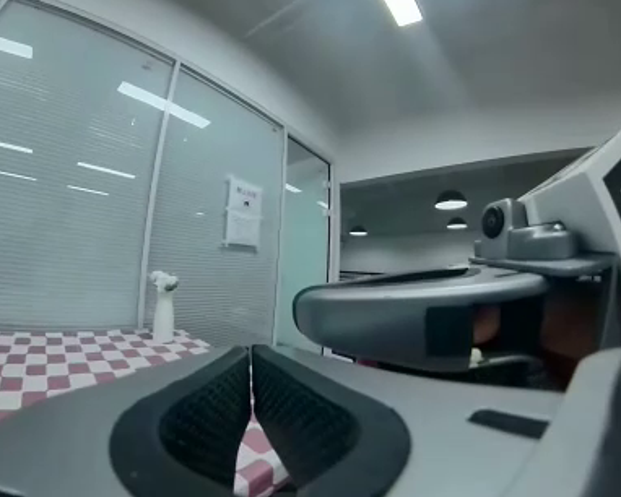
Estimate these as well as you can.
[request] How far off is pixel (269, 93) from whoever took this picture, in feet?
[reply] about 6.1 feet
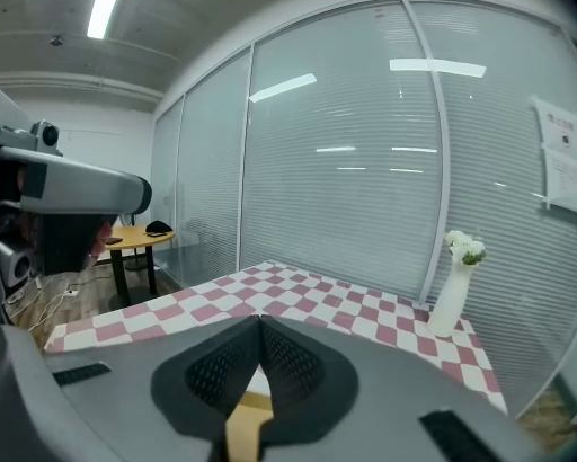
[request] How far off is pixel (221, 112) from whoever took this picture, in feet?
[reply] about 3.7 feet
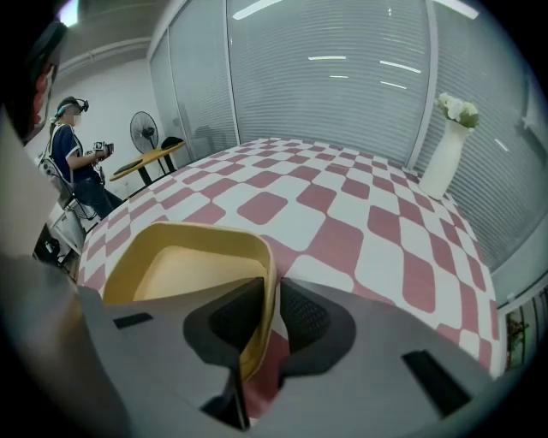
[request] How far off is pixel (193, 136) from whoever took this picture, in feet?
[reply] about 4.1 feet
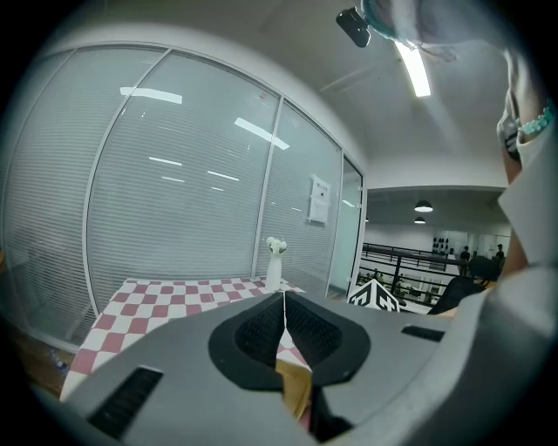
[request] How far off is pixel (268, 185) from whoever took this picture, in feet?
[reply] about 3.2 feet
